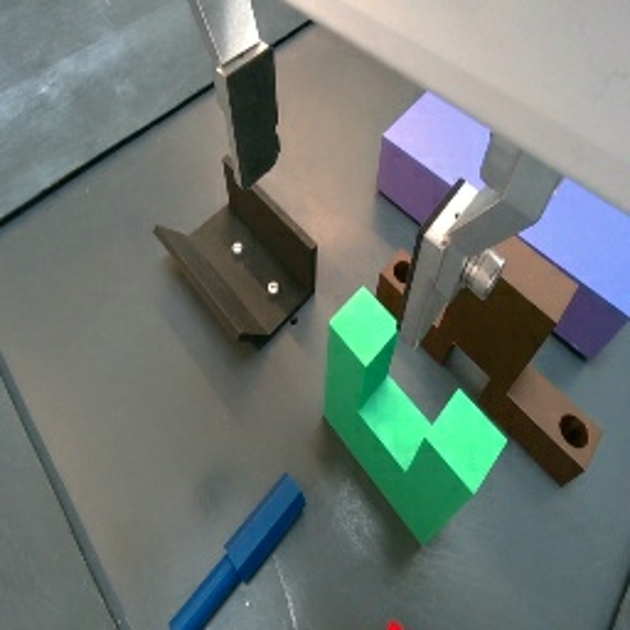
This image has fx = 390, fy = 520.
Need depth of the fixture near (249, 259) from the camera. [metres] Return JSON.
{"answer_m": 0.363}

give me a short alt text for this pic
robot gripper above colorful blocks and parts

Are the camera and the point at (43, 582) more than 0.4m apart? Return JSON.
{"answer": false}

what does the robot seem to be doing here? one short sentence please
it seems to be reaching its open gripper toward some colored parts on a table, maybe to pick one up.

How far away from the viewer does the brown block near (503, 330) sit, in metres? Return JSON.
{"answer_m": 0.254}

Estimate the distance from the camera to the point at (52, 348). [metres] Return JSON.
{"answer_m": 0.329}

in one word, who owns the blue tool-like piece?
unknown

